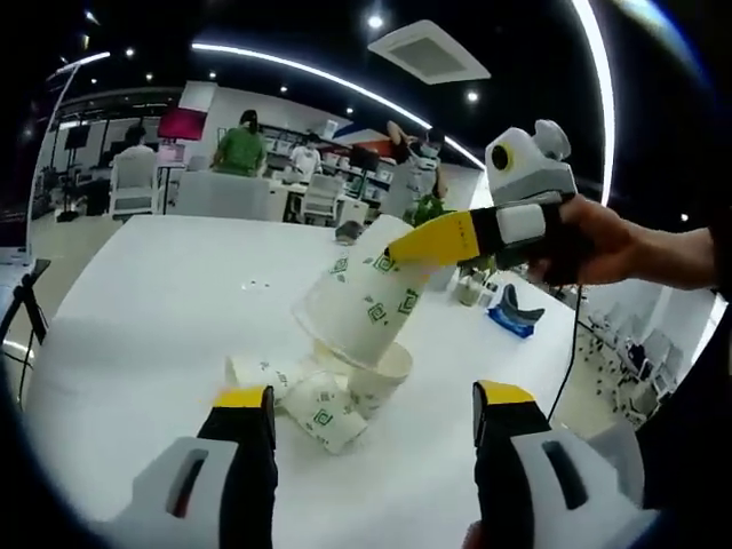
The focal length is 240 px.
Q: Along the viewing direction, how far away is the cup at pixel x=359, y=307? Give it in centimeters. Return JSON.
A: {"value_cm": 14.4}
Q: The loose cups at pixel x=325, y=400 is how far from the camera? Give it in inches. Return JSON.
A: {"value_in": 9.0}
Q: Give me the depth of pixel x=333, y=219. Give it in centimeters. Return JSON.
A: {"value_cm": 306.9}
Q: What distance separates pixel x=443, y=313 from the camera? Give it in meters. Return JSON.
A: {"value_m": 0.682}
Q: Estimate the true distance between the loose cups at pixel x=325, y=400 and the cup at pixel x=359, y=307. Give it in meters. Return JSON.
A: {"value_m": 0.150}
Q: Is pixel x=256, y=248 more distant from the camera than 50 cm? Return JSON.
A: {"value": true}
